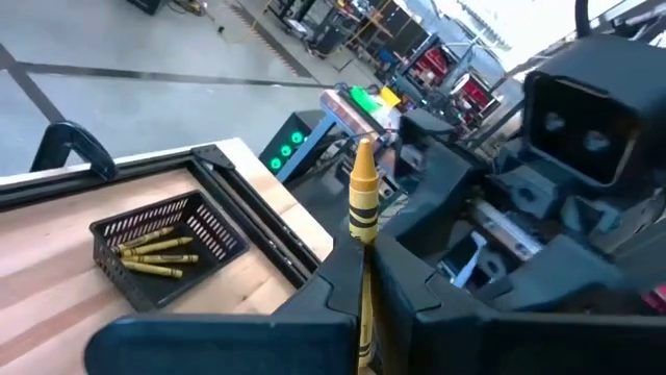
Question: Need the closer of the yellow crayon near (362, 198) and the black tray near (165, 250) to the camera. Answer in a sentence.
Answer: The yellow crayon is closest.

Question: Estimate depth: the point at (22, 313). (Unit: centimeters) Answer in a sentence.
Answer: I'd say 29.7 cm.

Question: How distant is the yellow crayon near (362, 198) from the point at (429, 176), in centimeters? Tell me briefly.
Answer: Looks like 9.2 cm.

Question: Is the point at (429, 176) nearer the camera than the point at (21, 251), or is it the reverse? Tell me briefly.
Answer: Closer: the point at (429, 176)

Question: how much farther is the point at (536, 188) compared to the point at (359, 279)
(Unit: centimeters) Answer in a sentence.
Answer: The point at (536, 188) sits 8.6 cm further back.

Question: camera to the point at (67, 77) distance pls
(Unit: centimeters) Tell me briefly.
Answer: Roughly 176.0 cm.

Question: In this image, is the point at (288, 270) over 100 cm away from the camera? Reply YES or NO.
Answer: NO.

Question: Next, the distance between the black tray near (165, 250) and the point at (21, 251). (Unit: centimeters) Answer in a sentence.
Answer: I'd say 13.7 cm.

